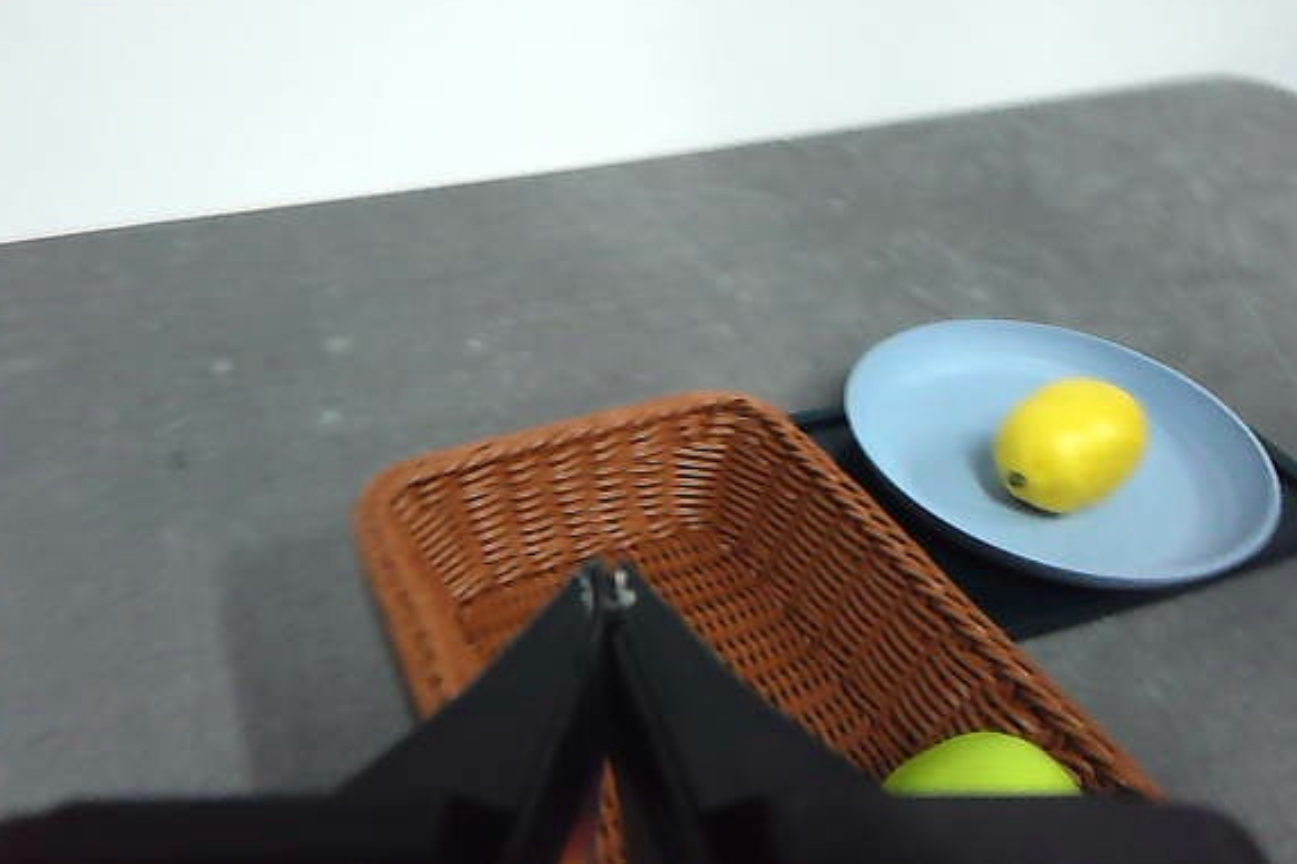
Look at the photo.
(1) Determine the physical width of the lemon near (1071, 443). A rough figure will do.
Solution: 0.07m
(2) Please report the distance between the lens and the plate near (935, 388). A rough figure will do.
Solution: 0.57m
